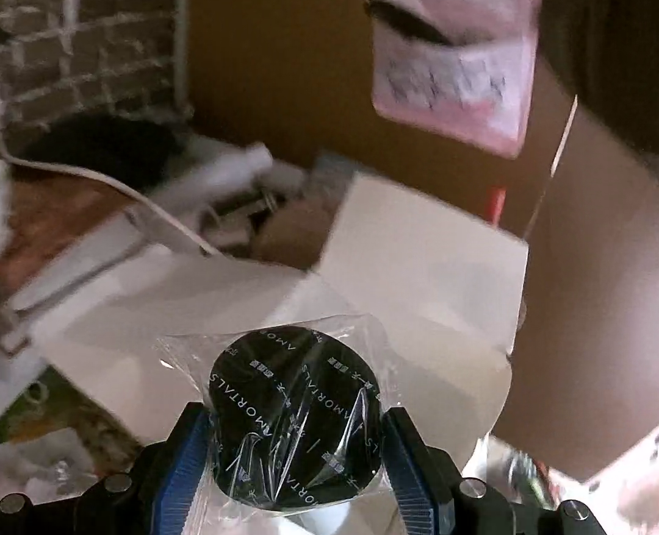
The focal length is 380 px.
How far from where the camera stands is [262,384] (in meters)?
0.107

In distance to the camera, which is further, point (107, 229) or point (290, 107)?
point (290, 107)

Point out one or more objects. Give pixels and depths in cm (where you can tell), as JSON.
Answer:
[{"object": "white box", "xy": [414, 268], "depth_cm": 23.3}, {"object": "clear plastic bag", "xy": [296, 420]}, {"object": "white cable", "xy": [145, 201]}, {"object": "brown cardboard carton", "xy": [627, 298]}]

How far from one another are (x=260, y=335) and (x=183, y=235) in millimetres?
222

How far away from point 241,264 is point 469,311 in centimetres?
15.8

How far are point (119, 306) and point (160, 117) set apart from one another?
0.508m

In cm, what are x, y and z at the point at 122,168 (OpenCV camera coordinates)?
(-21.8, -11.4, 35.2)

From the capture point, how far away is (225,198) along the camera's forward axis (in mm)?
435

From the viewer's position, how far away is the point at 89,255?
0.253 m

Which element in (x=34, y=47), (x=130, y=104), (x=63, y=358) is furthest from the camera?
(x=130, y=104)

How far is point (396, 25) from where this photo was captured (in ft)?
1.127

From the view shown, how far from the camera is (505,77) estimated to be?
330 mm

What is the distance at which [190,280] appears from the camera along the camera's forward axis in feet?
0.824

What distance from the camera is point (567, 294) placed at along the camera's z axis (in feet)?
1.456

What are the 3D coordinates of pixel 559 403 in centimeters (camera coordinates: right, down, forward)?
(39.9, 21.3, 52.0)

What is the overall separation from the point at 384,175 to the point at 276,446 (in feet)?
1.479

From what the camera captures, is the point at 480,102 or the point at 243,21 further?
the point at 243,21

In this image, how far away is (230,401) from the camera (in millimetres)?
103
